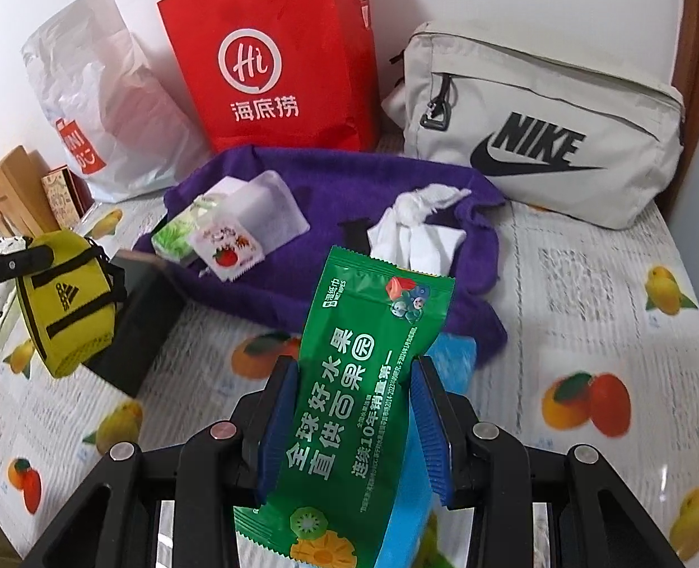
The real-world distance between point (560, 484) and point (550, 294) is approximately 246 millimeters.
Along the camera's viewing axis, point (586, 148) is 264 millimeters out.
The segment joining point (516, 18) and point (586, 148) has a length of 221 millimeters.
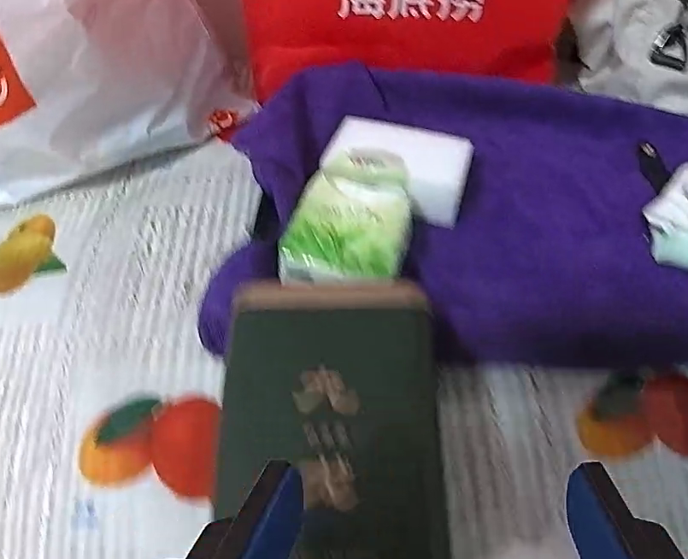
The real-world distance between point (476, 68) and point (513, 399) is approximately 245 millimeters.
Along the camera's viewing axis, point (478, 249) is 292 millimeters out.
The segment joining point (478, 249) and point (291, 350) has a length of 146 millimeters.
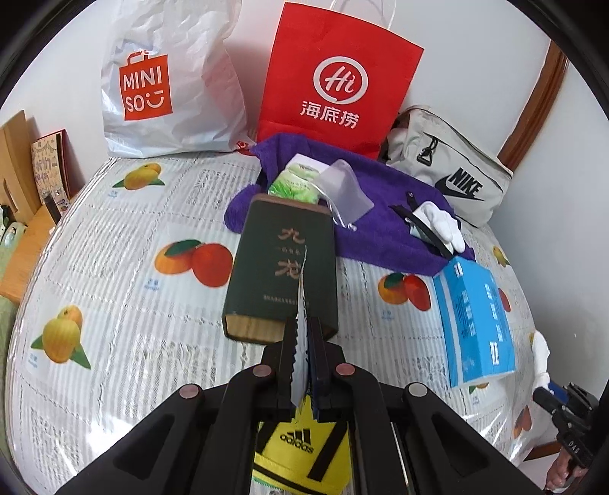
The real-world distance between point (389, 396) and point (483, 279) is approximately 264 millimeters.
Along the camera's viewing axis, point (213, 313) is 196 millimeters out.
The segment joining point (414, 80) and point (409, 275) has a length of 444 millimeters.
